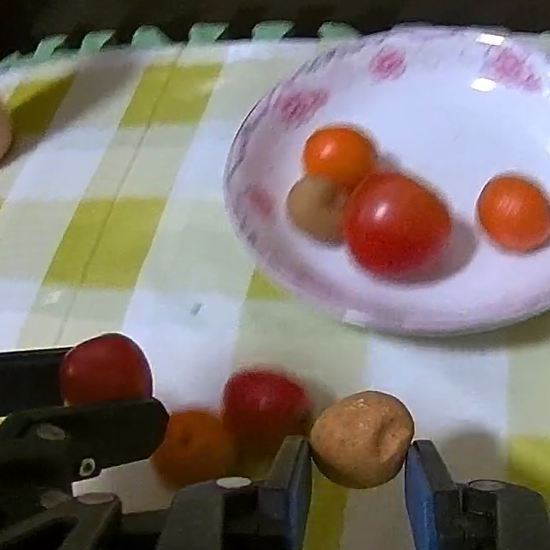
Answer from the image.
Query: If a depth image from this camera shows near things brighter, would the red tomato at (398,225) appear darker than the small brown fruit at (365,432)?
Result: Yes.
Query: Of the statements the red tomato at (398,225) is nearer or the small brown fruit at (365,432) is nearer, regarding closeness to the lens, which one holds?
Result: The small brown fruit is nearer.
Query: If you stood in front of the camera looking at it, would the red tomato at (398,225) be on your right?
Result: No.
